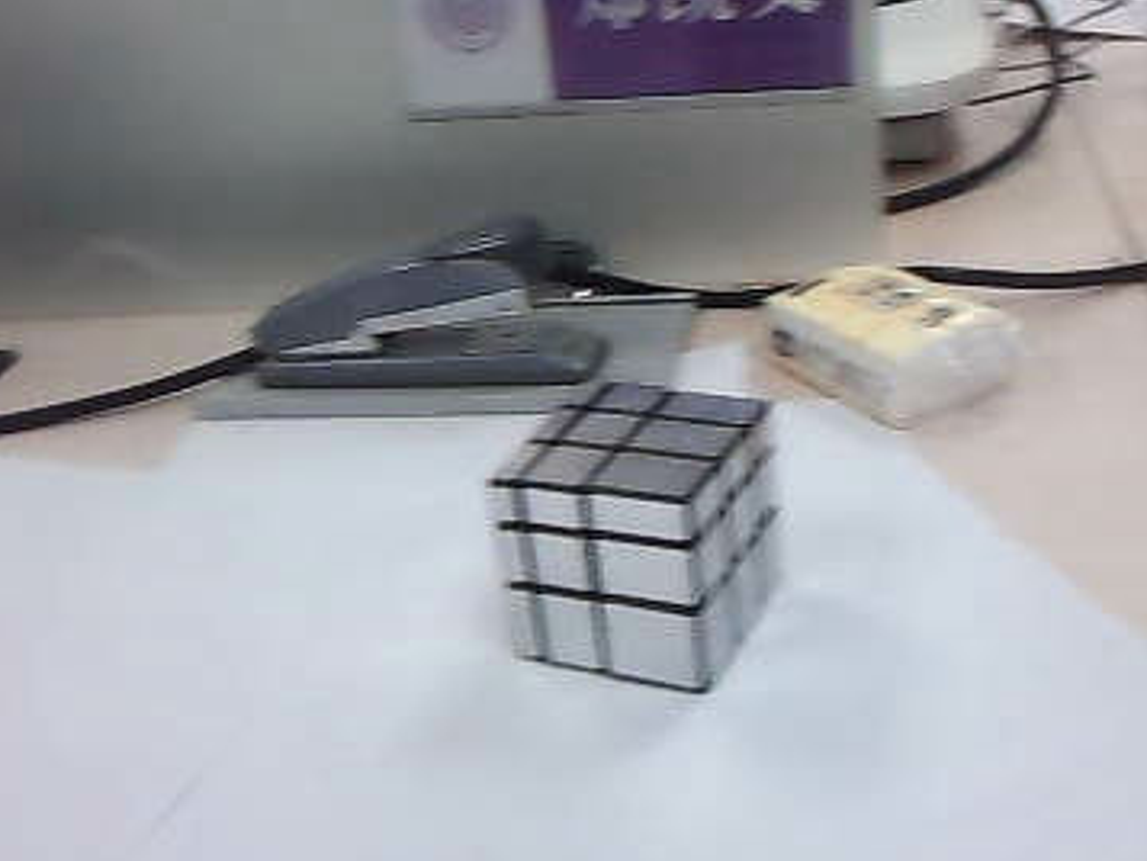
Prompt: What is the length of the tissue pack @ <894, 338> at its widest or tallest, whichever is longer?
Response: 8.0 cm.

Prompt: At what distance from the camera does the grey stapler @ <432, 319> appear?
Response: 55.0 cm.

